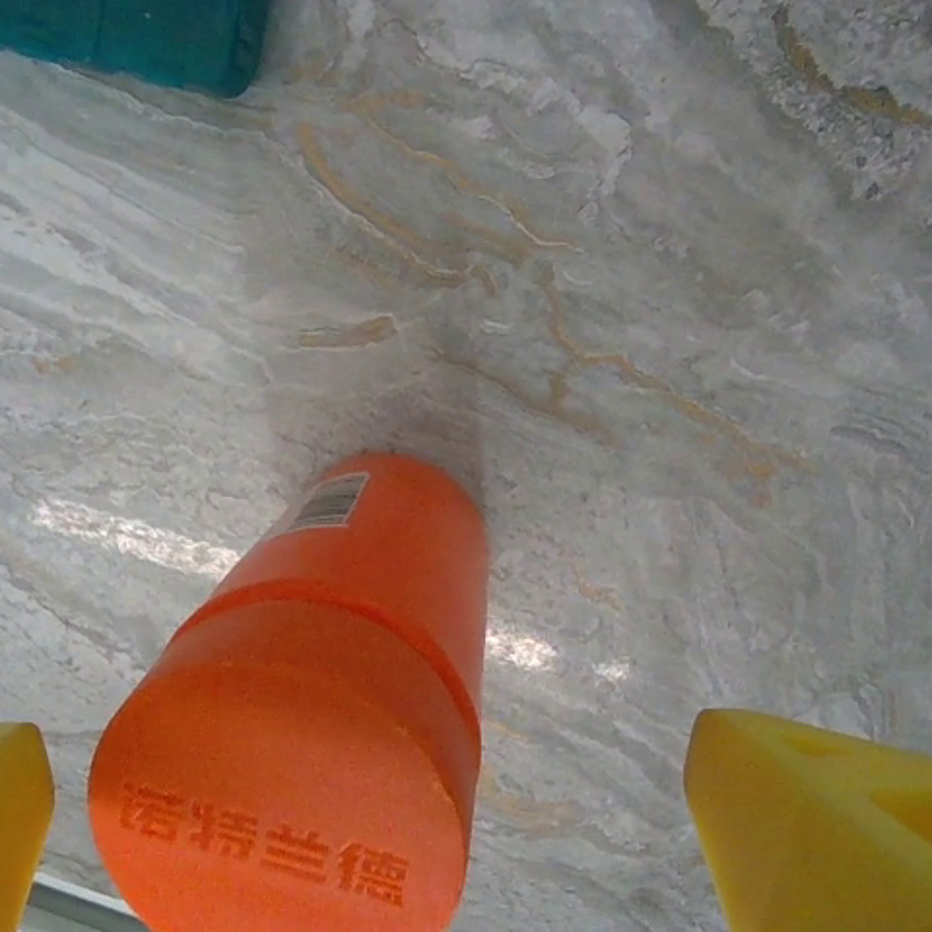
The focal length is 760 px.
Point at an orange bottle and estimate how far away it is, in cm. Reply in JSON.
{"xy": [286, 767], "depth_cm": 9.2}
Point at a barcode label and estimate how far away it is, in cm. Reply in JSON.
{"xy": [329, 505], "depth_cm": 14.7}
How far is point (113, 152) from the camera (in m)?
0.187
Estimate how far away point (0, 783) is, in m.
0.083
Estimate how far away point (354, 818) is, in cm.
9.2
